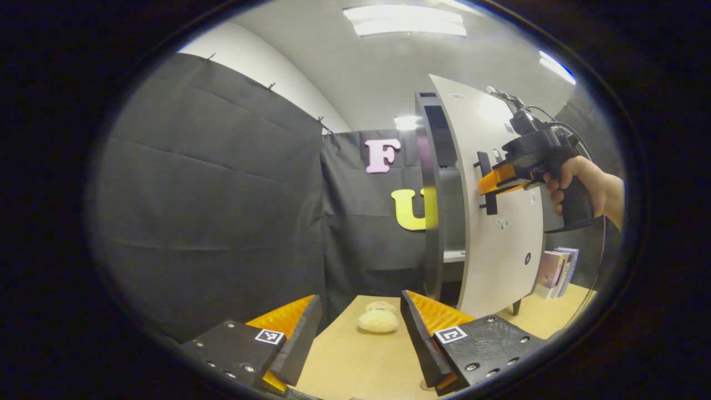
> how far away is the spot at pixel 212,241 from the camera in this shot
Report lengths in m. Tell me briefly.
It's roughly 0.60 m from the lens.
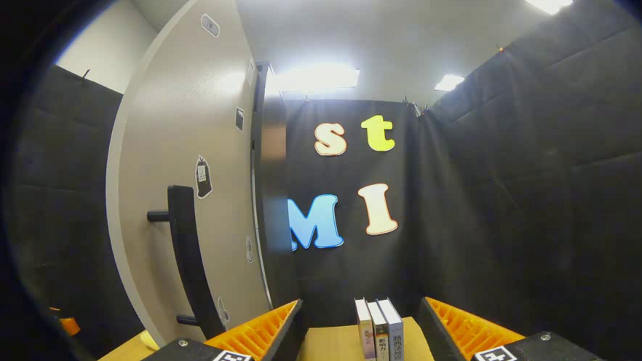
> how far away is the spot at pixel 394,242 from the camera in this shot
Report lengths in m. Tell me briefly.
It's roughly 1.06 m from the lens.
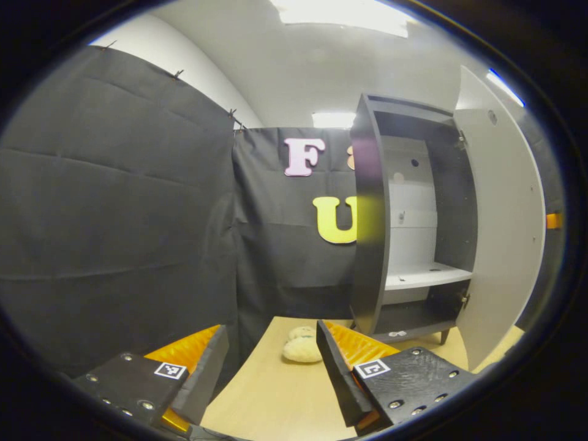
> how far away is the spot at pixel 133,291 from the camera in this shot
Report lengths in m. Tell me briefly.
It's roughly 0.53 m from the lens.
